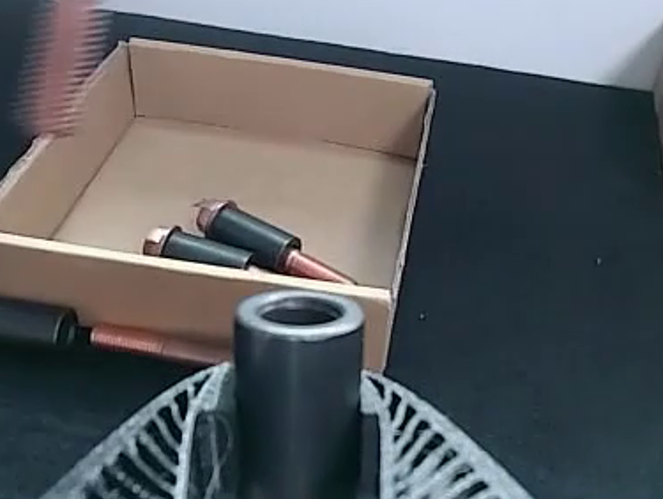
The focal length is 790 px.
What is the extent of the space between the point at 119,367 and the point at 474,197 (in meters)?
0.190

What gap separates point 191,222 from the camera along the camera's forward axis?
0.365m

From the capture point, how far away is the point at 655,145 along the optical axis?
44.2cm

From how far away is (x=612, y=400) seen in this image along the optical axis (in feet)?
0.970

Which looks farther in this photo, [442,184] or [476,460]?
[442,184]

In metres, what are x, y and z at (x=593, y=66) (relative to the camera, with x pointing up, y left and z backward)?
(0.112, -0.160, -0.489)

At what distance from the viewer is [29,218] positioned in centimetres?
32.8

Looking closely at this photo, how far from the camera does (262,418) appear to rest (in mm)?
117

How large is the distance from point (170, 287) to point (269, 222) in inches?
3.59

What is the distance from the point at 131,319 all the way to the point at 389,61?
271mm

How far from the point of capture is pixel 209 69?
0.399 meters

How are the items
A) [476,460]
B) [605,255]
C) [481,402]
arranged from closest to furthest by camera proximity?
1. [476,460]
2. [481,402]
3. [605,255]

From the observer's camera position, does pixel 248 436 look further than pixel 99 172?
No

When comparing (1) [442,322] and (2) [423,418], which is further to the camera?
(1) [442,322]

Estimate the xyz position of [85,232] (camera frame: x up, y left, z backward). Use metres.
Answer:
(0.007, 0.108, -0.354)

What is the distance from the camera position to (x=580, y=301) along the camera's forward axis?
13.31 inches

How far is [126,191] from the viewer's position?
378 mm

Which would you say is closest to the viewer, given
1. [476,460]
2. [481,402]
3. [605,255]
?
[476,460]

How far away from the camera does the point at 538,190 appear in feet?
1.316

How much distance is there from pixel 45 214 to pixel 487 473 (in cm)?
27.9

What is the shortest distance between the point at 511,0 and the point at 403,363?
268mm

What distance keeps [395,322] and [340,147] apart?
12.4 cm

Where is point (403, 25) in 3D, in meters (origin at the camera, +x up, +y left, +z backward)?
(0.138, -0.045, -0.496)
